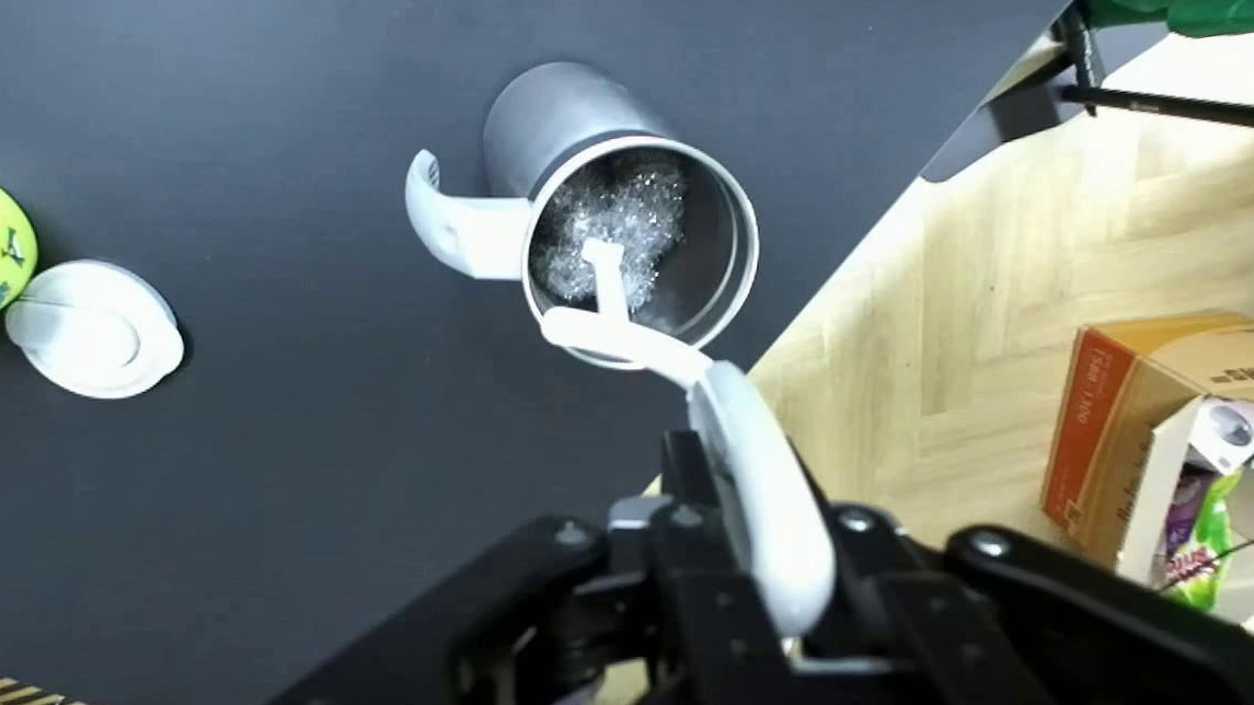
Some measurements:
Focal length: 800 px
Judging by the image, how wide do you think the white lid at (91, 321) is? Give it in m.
I'd put it at 0.087 m.
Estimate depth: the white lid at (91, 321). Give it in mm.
477 mm, roughly.
